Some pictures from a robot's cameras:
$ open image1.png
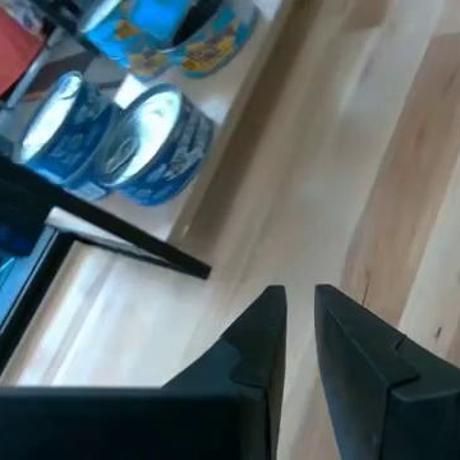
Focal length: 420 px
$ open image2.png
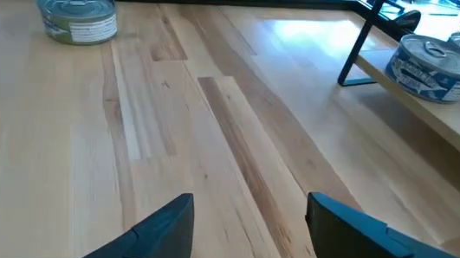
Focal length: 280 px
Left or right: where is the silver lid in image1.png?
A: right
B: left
B
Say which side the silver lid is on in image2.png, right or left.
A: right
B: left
A
